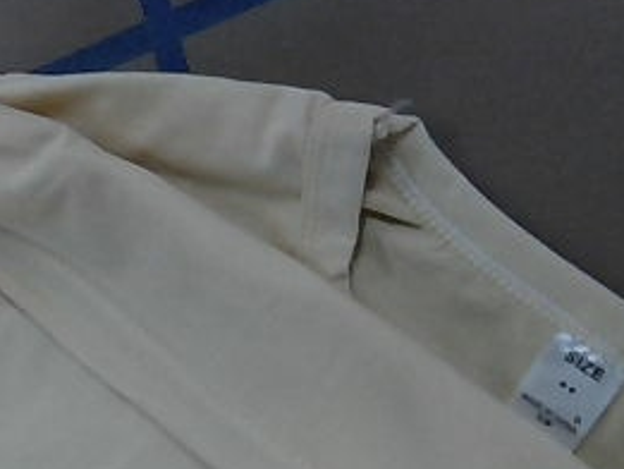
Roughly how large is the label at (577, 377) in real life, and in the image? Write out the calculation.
True span ≈ 2.4 cm
Endpoints: (543, 423), (598, 350)
Apparent span = √((598 - 543)² + (423 - 350)²) = 91 px
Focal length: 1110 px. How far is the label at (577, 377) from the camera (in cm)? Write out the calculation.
Depth = focal length × true span / apparent span = 1110 × 2.4 / 91 = 29.3 cm
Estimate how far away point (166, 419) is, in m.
0.33
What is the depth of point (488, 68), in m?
0.30
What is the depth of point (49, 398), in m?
0.35
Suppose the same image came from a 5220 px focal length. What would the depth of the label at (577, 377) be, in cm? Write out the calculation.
Depth = focal length × true span / apparent span = 5220 × 2.4 / 91 = 137.7 cm
